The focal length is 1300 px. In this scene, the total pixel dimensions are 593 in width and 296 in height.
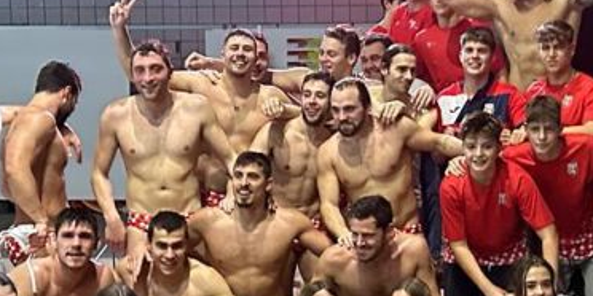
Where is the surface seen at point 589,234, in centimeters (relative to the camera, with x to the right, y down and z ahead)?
(148, 44, 653)

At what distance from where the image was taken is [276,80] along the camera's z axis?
8.58 metres

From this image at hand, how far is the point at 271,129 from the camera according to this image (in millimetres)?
7142

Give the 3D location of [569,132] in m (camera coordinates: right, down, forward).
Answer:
(1.37, -0.08, 6.48)

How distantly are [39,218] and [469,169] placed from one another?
2398 millimetres

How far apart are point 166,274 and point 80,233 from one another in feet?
1.47

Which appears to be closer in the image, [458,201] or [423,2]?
[458,201]

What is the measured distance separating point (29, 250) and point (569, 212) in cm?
276

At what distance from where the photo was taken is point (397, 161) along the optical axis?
22.5 ft

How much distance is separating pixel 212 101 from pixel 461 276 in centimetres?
184

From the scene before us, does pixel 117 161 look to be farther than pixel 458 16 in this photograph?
Yes

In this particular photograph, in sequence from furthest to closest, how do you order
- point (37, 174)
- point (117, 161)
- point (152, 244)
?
point (117, 161) → point (37, 174) → point (152, 244)

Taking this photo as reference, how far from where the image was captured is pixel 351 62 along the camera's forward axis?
8.11 meters

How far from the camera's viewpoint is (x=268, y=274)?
6.53 metres

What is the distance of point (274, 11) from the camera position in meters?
14.9

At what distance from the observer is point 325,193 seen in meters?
6.84

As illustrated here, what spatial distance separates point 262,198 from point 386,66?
1584mm

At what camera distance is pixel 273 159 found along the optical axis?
23.4ft

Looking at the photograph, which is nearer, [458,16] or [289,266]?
[289,266]

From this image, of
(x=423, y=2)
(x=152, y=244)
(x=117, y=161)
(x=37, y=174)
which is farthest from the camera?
(x=117, y=161)

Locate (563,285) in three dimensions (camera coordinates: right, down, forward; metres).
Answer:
(1.37, 0.71, 6.61)

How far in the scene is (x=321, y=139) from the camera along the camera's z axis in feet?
23.3

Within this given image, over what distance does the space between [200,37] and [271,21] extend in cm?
84
